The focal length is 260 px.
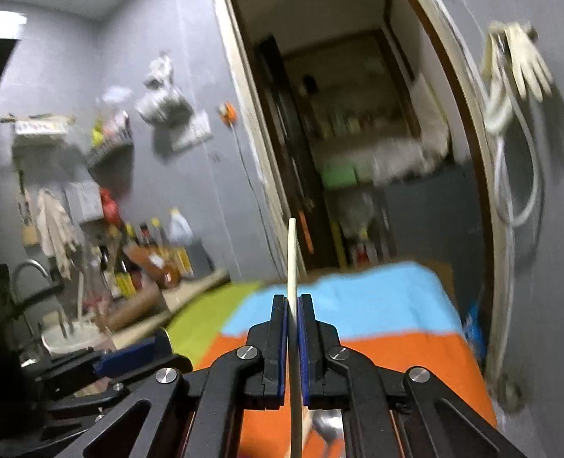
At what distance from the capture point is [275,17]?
1.468 m

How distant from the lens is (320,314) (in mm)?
386

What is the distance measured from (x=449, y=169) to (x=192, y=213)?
1073mm

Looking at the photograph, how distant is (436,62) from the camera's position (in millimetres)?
951

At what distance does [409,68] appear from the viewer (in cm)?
142.0

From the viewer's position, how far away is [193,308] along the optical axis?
534mm

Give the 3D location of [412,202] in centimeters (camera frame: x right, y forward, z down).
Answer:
(55.2, 100.0, -11.7)

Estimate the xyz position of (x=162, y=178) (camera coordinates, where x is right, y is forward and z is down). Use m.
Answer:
(-0.456, 0.905, -0.196)

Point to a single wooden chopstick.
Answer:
(292, 248)

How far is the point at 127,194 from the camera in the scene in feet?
3.220

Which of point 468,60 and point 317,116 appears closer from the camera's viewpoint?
point 468,60

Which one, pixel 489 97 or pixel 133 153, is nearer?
pixel 489 97

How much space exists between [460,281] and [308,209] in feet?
3.178

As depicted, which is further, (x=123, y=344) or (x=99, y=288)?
(x=99, y=288)

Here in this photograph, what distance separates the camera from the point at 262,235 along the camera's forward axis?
83.7 centimetres

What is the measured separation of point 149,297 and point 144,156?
61.7 cm

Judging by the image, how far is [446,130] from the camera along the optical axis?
1.173m

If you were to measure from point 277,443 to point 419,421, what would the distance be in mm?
203
